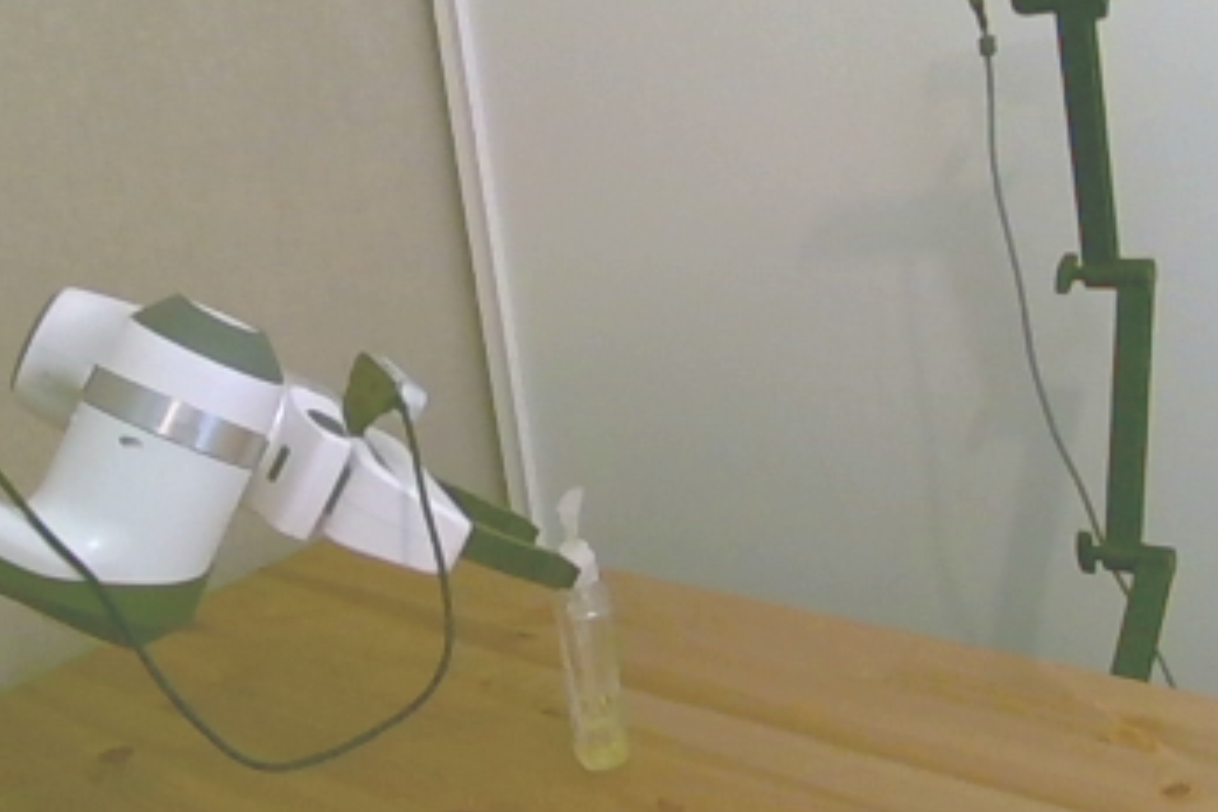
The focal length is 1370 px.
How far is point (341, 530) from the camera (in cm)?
76.8
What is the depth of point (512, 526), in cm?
93.7
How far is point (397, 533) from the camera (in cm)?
77.0
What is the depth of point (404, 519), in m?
0.770
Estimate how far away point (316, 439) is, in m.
0.768
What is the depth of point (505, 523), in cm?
93.5
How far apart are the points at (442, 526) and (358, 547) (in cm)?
4.8
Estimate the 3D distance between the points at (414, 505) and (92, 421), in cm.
18.0
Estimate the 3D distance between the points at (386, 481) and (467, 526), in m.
0.079
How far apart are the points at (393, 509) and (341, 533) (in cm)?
3.2
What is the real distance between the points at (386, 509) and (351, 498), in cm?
2.0
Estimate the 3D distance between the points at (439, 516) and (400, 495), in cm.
2.5
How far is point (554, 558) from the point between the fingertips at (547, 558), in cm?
4.8
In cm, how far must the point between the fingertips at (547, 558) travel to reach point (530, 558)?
5.7
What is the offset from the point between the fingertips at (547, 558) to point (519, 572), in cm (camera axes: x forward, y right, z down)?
-5.7, -1.6, 0.1
